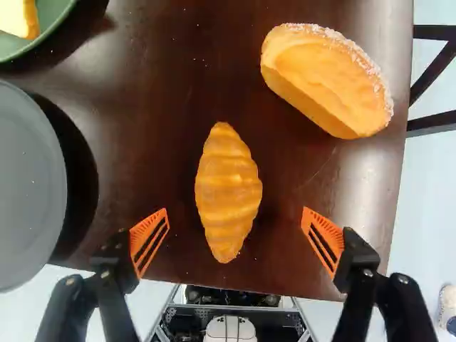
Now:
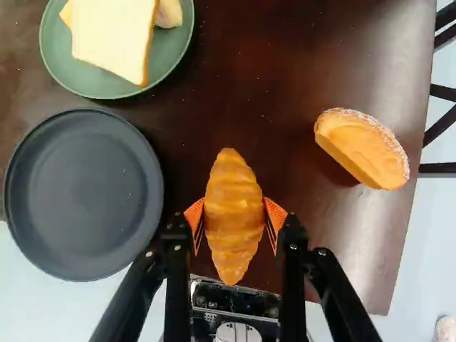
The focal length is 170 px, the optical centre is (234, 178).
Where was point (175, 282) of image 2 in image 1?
on the gripper
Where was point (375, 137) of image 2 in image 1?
[338, 56]
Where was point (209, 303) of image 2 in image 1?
[203, 298]
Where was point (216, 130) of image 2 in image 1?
[136, 85]
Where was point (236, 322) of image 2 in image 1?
[228, 315]
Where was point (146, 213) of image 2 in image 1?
[55, 205]
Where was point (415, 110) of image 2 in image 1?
[396, 34]
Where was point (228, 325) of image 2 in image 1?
[219, 319]
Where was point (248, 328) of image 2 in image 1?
[240, 321]
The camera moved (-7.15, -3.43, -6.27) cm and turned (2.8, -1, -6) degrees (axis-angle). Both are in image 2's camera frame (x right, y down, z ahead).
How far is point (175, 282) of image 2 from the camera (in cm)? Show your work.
In image 1: it moves with the camera, so can't triangulate
Depth ≈ 10.1 cm
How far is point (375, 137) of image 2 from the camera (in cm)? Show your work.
In image 1: (338, 56)
Lens distortion: small
With the camera's turn undone = (338, 56) rotated by (-2.8, 1, 6) degrees = (350, 78)
Disparity in y = 78 − 137 = -59 px
Pixels from centre = 78 − 178 = -100 px
Depth = (focal length × move down − pixels from centre × move ahead) ÷ disparity = (170 × (-3.43) − (-100) × (-6.27)) ÷ (-59) = (-583.1 − 627) ÷ (-59) = -1210.1 ÷ (-59) = 20.5 cm
